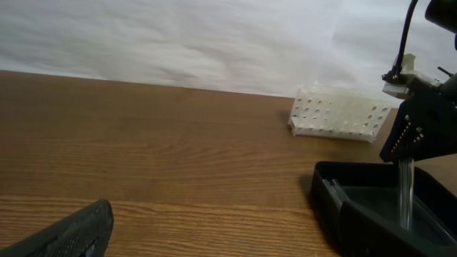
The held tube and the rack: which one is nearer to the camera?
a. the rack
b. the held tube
b. the held tube

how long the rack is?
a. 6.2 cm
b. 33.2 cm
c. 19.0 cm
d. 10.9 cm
c. 19.0 cm

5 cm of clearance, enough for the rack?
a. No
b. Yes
a. No

